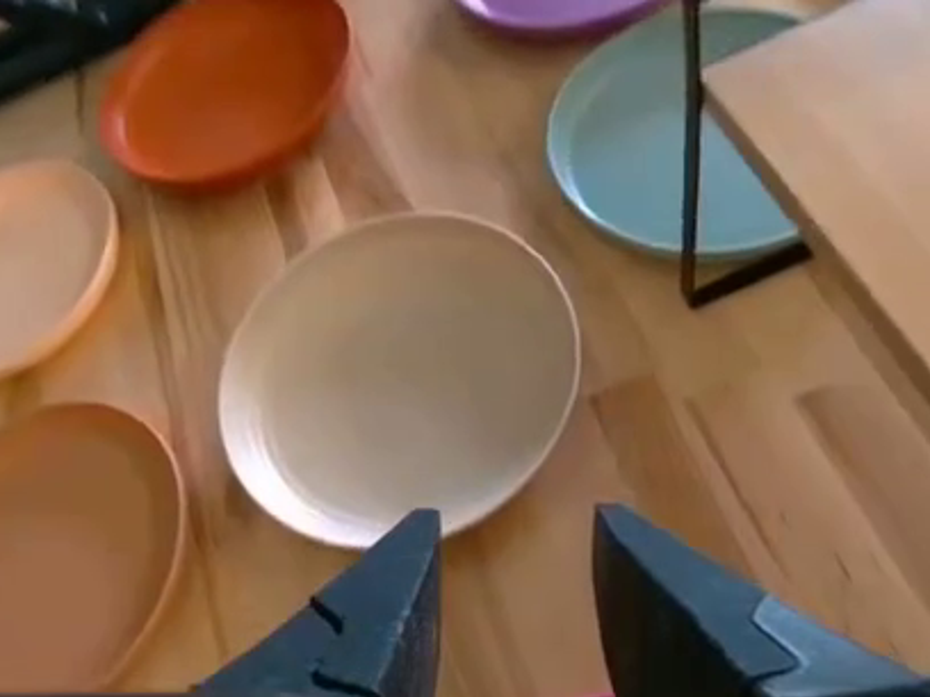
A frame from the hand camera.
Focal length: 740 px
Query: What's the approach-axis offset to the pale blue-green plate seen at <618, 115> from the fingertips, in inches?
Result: 16.0
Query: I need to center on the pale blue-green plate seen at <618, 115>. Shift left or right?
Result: right
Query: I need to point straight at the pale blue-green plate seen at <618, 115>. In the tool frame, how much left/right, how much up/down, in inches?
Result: 3.8 right, 2.7 up
